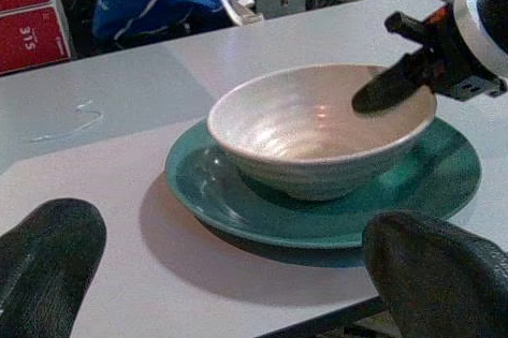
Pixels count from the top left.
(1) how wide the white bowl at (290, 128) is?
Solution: 137 millimeters.
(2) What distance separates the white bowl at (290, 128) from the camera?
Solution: 367 millimeters.
